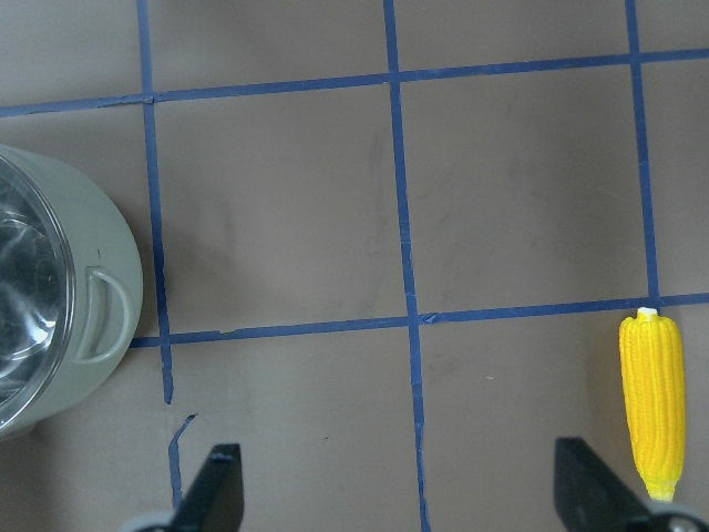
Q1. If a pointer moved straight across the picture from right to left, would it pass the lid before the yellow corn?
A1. no

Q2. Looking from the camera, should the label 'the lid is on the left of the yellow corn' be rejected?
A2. no

